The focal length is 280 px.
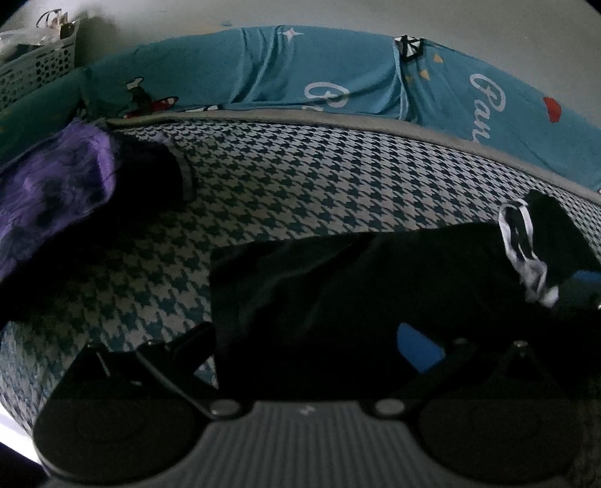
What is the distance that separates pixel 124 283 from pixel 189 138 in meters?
0.270

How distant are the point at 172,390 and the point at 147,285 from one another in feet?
0.515

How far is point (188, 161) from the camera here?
25.5 cm

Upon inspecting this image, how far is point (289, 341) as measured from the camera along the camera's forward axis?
168mm

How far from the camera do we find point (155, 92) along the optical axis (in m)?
0.427

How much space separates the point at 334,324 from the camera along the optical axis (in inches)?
6.97

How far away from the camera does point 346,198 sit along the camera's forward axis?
28.5 cm

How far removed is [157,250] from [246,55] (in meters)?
0.382

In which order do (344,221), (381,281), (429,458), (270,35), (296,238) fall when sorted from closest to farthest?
1. (429,458)
2. (381,281)
3. (296,238)
4. (344,221)
5. (270,35)

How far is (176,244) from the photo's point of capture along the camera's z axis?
0.750 ft

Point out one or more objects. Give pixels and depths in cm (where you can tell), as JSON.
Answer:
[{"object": "houndstooth bed cover", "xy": [301, 179], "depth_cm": 30.2}, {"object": "perforated basket", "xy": [34, 71]}, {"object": "black garment", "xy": [338, 286], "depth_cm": 19.7}]

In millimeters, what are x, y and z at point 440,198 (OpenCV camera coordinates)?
(154, -67, 293)

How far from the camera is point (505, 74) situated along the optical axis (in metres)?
0.335

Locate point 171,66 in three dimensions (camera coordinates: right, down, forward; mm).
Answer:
(-264, -368, 399)

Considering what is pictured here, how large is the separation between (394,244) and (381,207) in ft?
0.207

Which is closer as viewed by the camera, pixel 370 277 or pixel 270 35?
pixel 370 277

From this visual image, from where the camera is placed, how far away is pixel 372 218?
265 millimetres

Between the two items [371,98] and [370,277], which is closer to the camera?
[370,277]
